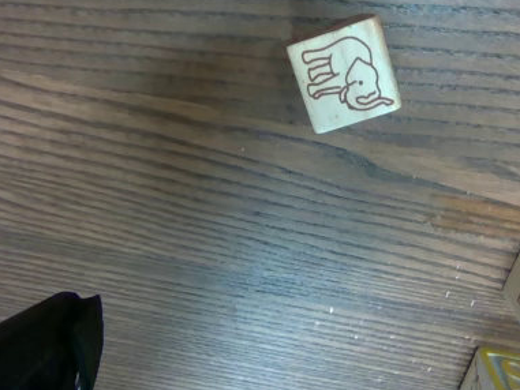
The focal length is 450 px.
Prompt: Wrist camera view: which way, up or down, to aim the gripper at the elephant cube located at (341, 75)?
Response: Up.

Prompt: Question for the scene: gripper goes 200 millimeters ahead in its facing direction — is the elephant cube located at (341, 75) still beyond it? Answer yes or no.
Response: No.

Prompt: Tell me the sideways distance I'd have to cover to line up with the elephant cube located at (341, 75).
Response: 12 millimeters to the right.

